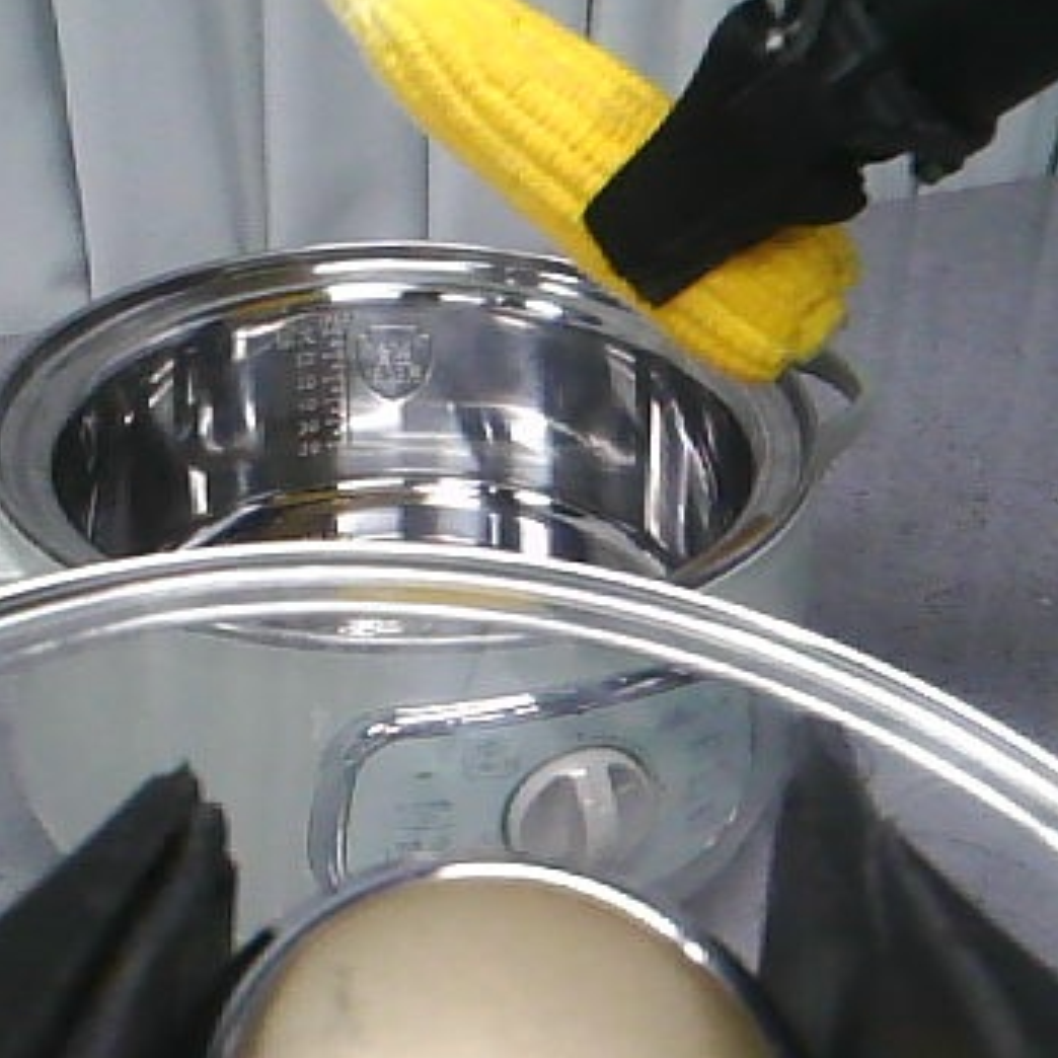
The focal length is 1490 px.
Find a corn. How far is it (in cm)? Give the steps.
Location: (539, 107)
Endpoints: (520, 208), (628, 69)
Size in the image = √((628 - 520)² + (208 - 69)²) = 176 px
Physical size ≈ 4.5 cm
Depth = focal length · physical size / size in the image = 1490 · 4.5 / 176 = 38.1 cm
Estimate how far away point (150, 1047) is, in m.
0.09
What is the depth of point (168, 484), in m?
0.49
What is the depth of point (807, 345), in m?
0.39
